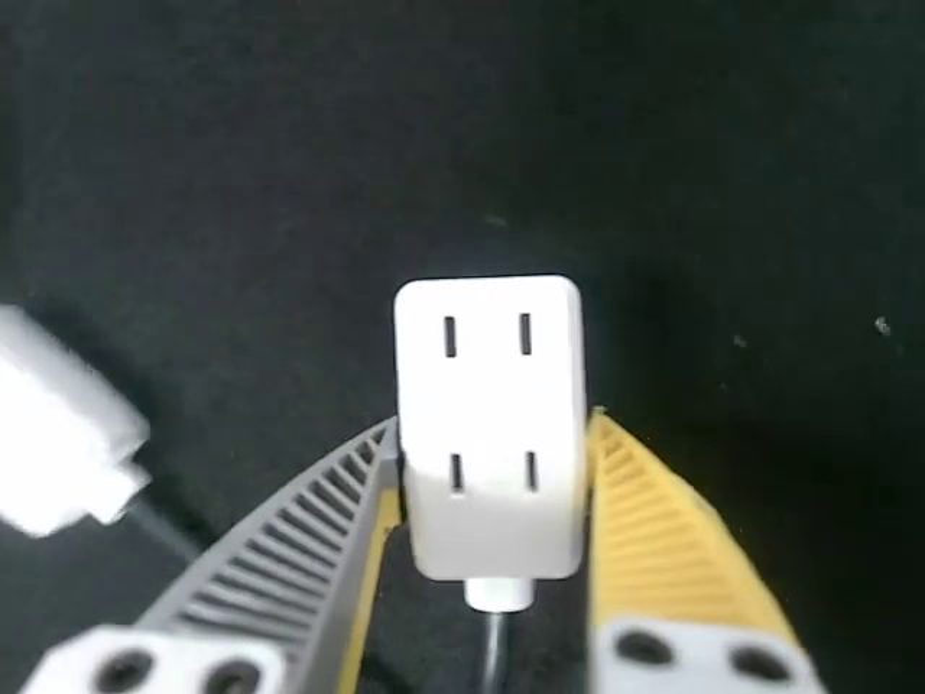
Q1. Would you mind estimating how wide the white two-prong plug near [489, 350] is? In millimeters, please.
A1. 29 mm

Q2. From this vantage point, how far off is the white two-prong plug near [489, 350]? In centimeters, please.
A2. 10.7 cm

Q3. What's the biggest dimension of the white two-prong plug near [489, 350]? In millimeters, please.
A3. 56 mm

